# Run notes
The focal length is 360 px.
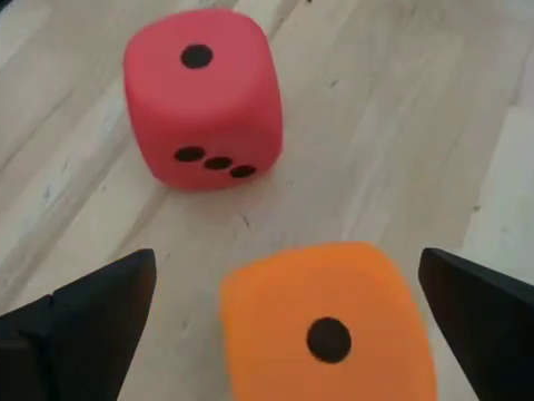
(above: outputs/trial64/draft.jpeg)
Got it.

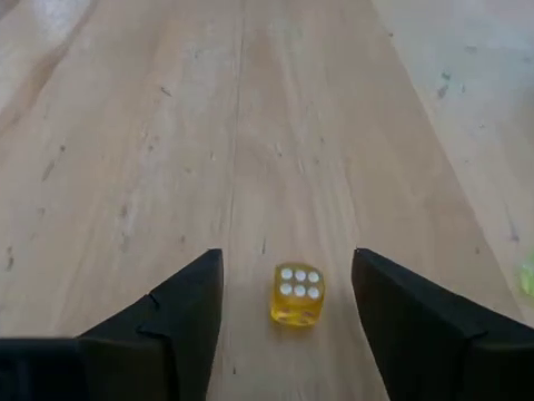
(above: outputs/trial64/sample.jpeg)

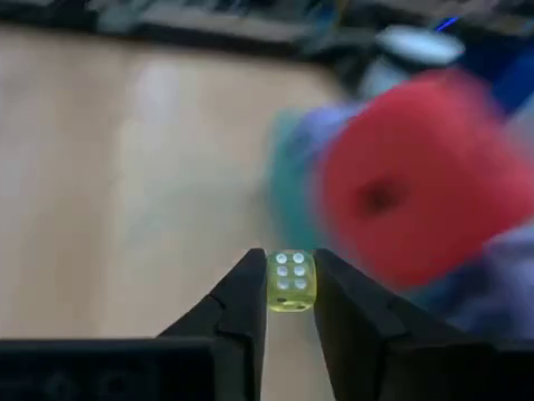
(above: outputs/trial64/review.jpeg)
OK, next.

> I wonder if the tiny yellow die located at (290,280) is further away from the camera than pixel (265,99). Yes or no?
No.
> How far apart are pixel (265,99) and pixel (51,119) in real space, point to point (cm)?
23.9 centimetres.
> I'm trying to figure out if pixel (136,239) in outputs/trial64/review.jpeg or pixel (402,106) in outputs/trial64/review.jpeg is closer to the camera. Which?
Pixel (402,106) in outputs/trial64/review.jpeg.
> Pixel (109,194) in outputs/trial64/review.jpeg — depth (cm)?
26.6 centimetres.
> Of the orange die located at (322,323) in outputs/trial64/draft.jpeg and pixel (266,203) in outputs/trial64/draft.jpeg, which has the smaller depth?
The orange die located at (322,323) in outputs/trial64/draft.jpeg.
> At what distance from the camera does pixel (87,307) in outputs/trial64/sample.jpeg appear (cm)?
10.9 centimetres.
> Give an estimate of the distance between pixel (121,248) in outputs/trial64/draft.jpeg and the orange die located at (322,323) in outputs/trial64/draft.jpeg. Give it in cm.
14.9 centimetres.
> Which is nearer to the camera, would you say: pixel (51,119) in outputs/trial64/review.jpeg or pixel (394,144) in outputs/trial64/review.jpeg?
Pixel (394,144) in outputs/trial64/review.jpeg.
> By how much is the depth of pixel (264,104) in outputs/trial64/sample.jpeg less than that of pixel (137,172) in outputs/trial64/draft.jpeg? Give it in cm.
6.3 centimetres.
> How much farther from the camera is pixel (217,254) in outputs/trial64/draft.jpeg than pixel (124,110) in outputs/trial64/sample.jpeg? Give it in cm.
5.1 centimetres.
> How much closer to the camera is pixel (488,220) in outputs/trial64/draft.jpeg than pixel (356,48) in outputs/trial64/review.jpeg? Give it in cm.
36.3 centimetres.
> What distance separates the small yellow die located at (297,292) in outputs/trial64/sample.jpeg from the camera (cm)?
10.3 centimetres.
